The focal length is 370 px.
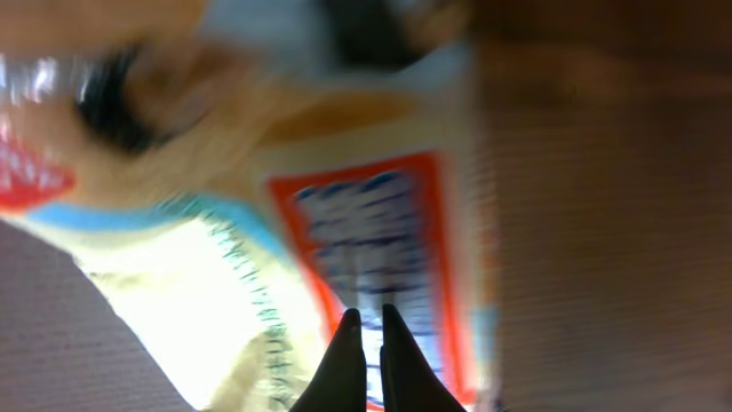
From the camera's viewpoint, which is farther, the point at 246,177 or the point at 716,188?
the point at 716,188

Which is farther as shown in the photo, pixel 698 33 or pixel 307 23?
pixel 698 33

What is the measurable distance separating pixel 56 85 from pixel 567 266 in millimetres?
205

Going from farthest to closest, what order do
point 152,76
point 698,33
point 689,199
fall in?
point 689,199 → point 698,33 → point 152,76

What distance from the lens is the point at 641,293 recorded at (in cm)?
19.2

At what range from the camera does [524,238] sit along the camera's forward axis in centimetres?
16.0

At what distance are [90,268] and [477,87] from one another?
14.5 centimetres

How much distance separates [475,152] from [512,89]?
0.084 feet

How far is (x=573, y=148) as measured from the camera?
0.148m

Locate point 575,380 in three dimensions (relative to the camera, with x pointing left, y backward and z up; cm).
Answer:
(-12.0, -20.7, -9.9)

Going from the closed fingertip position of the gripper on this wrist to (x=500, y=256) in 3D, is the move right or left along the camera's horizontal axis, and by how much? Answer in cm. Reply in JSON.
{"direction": "right", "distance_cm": 6.0}

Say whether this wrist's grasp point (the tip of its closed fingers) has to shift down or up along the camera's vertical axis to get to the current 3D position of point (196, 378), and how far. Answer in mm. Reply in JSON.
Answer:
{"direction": "down", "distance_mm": 34}

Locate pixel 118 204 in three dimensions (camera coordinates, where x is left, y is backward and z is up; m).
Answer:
(0.078, -0.118, 0.000)

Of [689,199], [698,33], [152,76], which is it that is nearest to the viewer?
[152,76]

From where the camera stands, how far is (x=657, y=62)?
0.141 meters

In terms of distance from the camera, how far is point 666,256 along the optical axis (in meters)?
0.185

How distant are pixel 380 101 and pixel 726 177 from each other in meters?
0.175

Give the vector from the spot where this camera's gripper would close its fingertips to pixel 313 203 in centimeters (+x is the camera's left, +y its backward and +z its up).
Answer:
(1.6, -3.1, 3.5)

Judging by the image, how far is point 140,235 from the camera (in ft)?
0.399

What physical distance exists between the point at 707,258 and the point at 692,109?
8.9cm

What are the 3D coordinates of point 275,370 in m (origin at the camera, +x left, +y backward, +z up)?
(0.034, -0.144, -0.064)

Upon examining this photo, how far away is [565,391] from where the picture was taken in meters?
0.209

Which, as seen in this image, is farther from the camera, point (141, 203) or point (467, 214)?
point (467, 214)

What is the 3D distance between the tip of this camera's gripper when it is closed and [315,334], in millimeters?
49

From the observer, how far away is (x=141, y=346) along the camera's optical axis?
5.44 inches

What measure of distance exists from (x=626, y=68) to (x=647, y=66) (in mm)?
10

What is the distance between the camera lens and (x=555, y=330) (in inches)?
7.37
